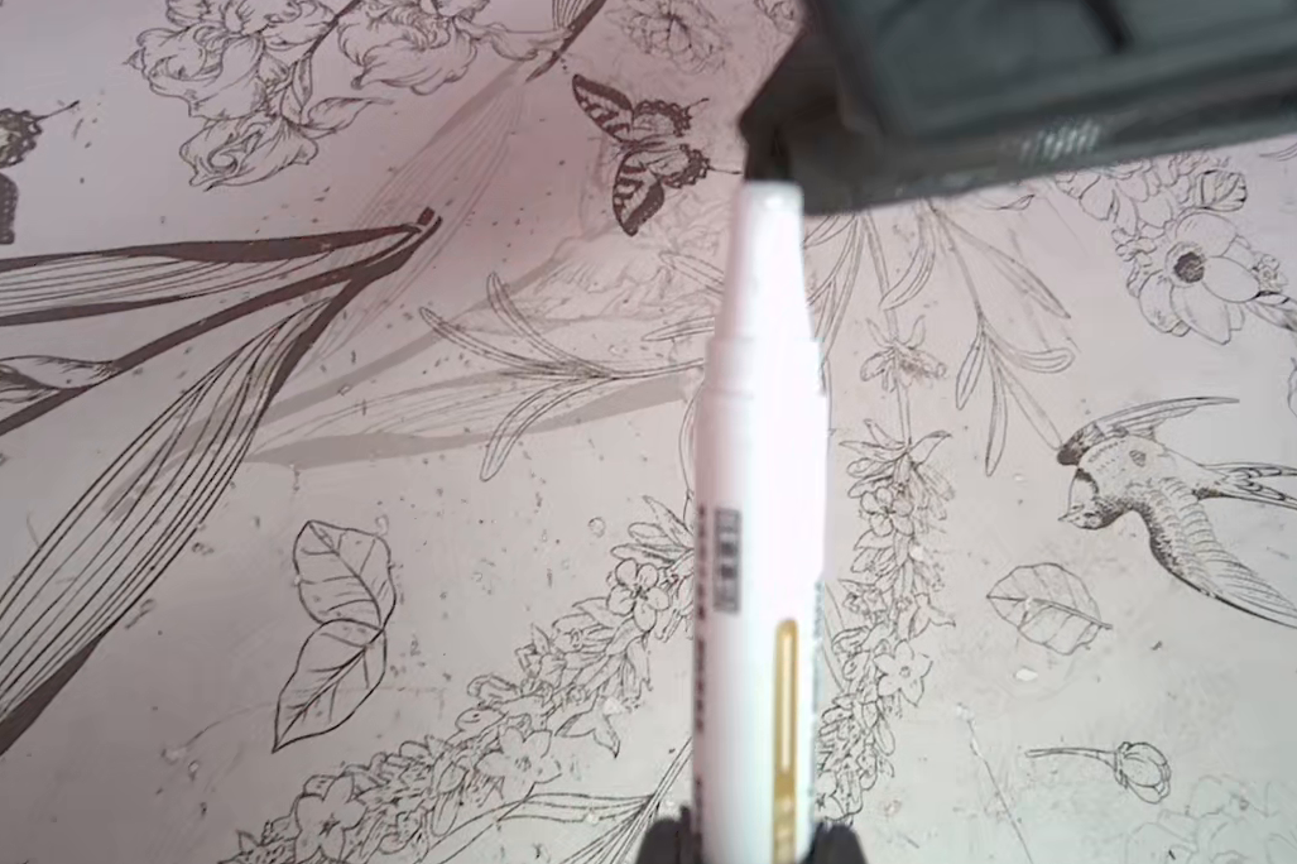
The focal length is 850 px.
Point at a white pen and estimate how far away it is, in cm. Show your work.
Pixel: (764, 404)
Edge pixels: (695, 672), (816, 673)
Size in pixels = √((816 − 695)² + (673 − 672)²) = 121 px
Real size ≈ 1.2 cm
Distance from the camera = focal length × real size / size in pixels = 850 × 1.2 / 121 = 8.4 cm
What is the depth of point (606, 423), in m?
0.32
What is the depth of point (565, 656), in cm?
27.8
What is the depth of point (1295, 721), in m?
0.33
